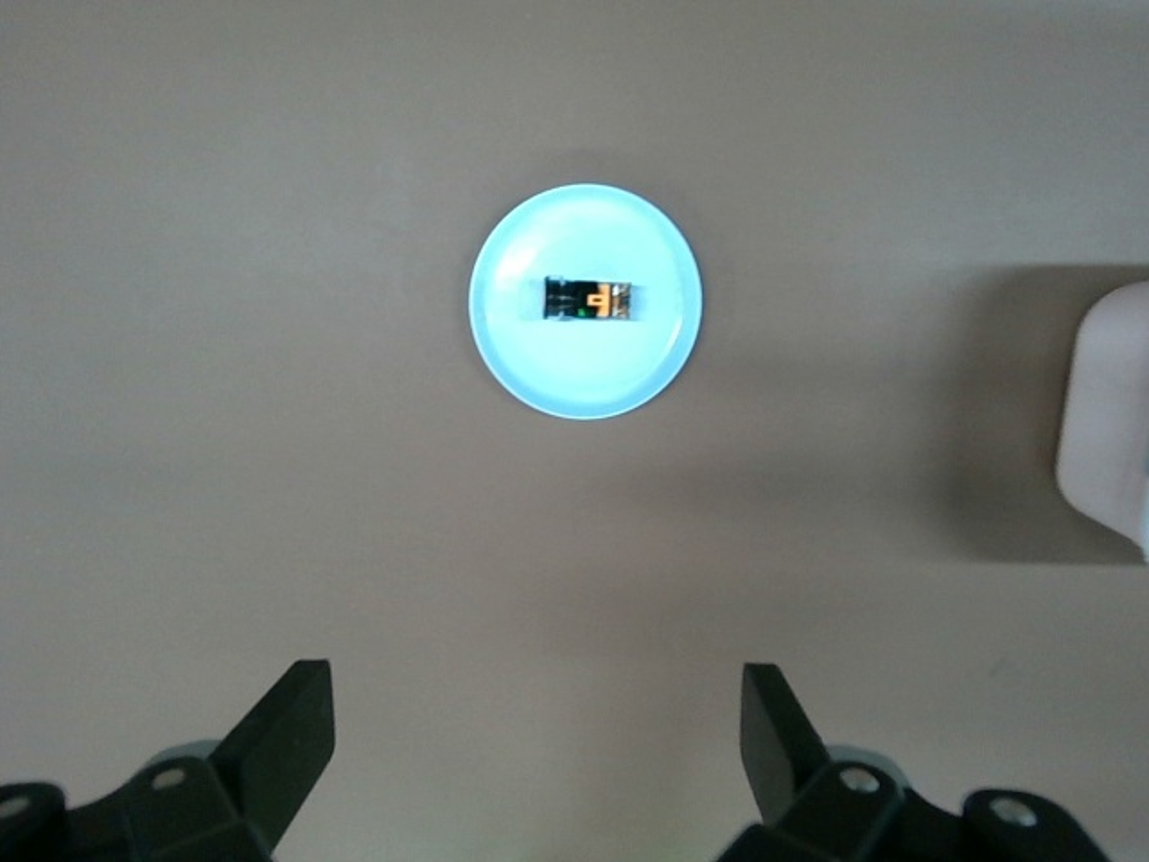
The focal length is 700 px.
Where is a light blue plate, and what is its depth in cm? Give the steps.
Location: (577, 369)
Endpoints: (586, 185), (586, 419)
Size in the image = 419 - 185 = 234 px
Actual size ≈ 18.6 cm
Depth = focal length · actual size / size in the image = 700 · 18.6 / 234 = 55.6 cm
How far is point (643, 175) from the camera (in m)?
0.556
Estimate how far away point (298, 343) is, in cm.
58.6
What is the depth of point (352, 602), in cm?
63.1
